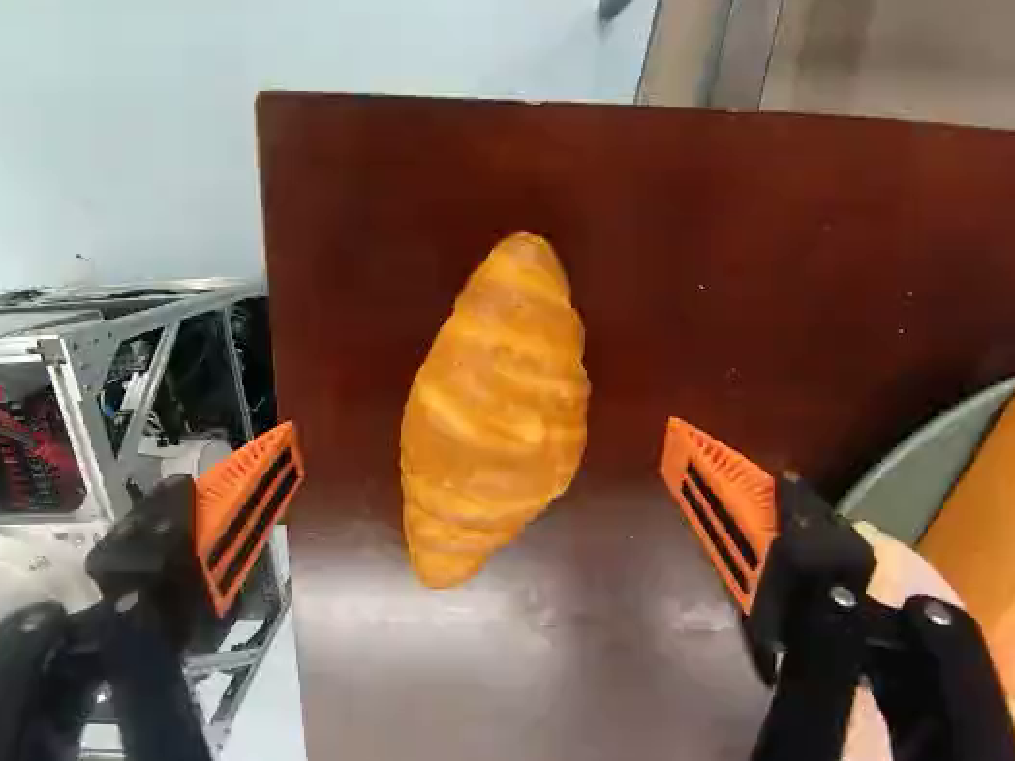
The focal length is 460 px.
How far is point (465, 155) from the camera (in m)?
0.172
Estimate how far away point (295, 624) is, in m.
0.228
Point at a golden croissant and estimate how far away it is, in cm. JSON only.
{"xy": [494, 419], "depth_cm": 15.2}
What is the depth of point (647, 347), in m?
0.191
